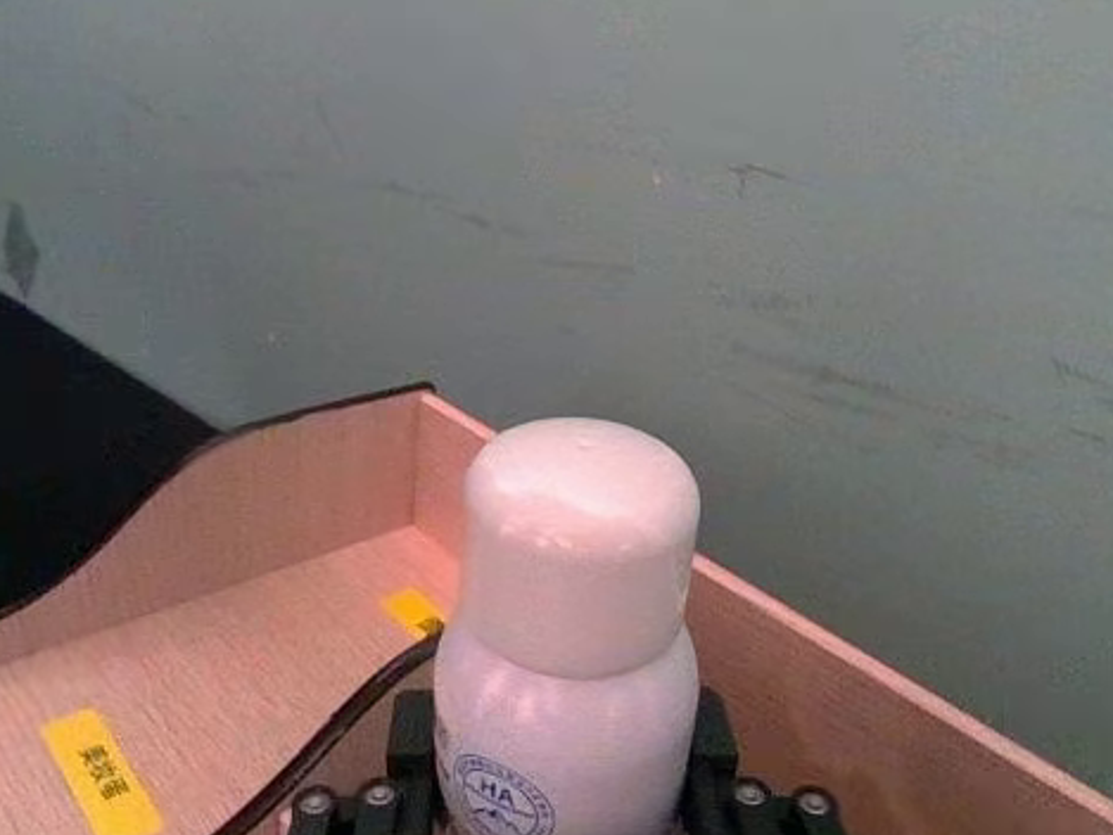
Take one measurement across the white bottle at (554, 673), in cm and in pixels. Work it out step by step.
Physical size ~ 3.9 cm
Endpoints: (435, 672), (696, 675)
Size in the image = sqrt((696 - 435)**2 + (675 - 672)**2) = 261 px
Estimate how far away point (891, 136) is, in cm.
27.1
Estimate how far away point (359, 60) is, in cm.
41.4
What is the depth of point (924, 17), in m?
0.255
